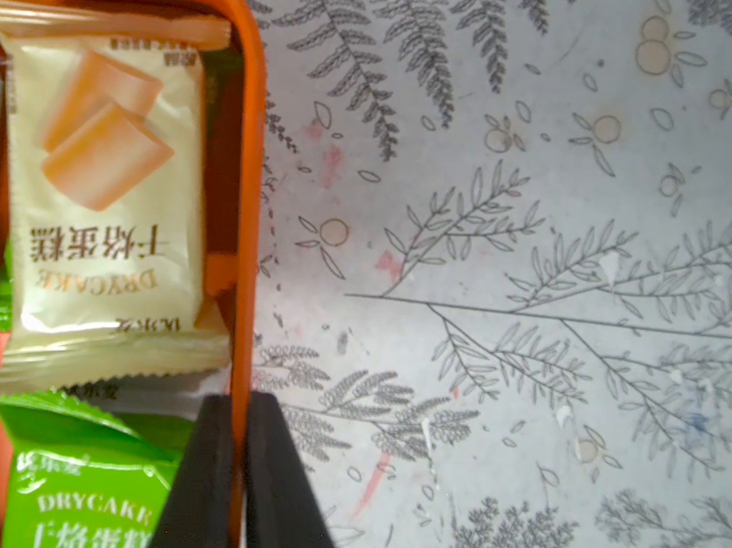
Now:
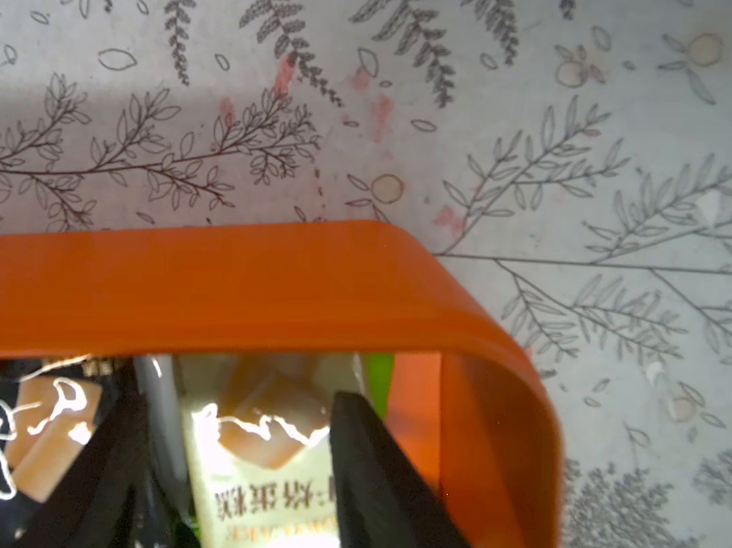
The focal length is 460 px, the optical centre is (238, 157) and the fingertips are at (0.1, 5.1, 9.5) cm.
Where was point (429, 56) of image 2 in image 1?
[376, 114]
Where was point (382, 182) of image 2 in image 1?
[330, 225]
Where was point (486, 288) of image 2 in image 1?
[419, 330]
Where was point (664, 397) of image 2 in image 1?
[571, 439]
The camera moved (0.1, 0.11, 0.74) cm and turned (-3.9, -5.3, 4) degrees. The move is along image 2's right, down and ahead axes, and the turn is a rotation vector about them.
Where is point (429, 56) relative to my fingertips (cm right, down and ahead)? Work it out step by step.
Same point in image 1: (376, 114)
Lens distortion: small, but non-square pixels can throw off triangulation
Depth by eye ≈ 12.4 cm
Right of the camera ≈ 5.2 cm
Down from the camera ≈ -2.5 cm
From the fingertips = (right, down, depth) - fingertips = (5.2, -2.5, 12.4) - (0.1, 5.1, 9.5) = (5.1, -7.6, 2.9) cm
Between the fingers? no
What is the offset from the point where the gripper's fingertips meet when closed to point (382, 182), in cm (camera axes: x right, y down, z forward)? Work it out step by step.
Same point in image 1: (330, 225)
Lens distortion: small
With the camera's turn undone = (330, 225) rotated by (3.9, 5.3, -4) degrees = (378, 186)
Disparity in x = 378 - 382 = -4 px, too small to triangulate
Depth by eye ≈ 12.9 cm
Right of the camera = (x - centre x) · depth / focal length = (382 - 238) · 12.9 / 460 = 4.0 cm
Down from the camera = (y - centre y) · depth / focal length = (182 - 157) · 12.9 / 460 = 0.7 cm
From the fingertips = (right, down, depth) - fingertips = (4.0, 0.7, 12.9) - (0.1, 5.1, 9.5) = (3.9, -4.4, 3.4) cm
Between the fingers? no
